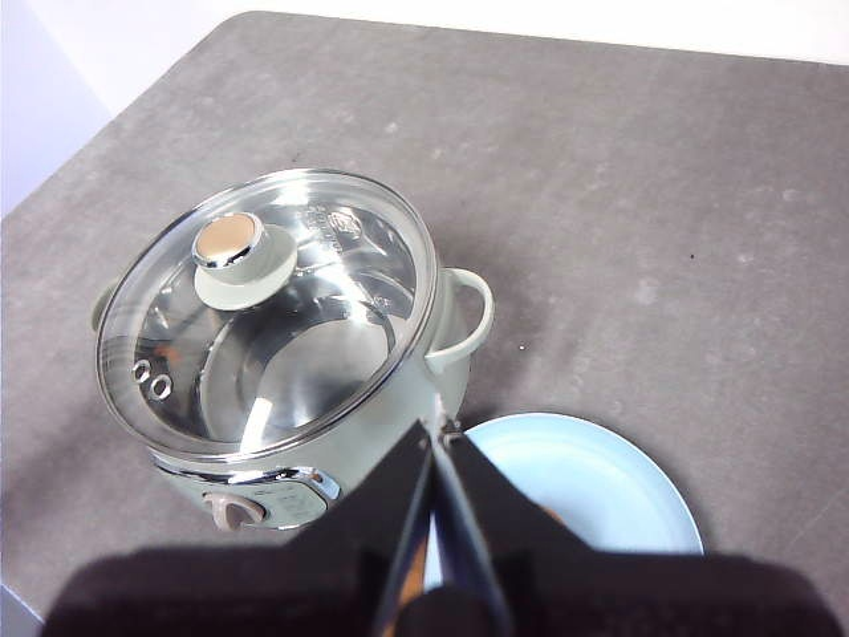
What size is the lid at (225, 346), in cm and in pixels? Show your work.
Actual size ≈ 23.2 cm
Opposite edges: (130, 427), (401, 198)
Apparent size = √((401 - 130)² + (427 - 198)²) = 355 px
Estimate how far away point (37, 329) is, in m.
0.629
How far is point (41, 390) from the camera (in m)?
0.579
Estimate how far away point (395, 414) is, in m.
0.374
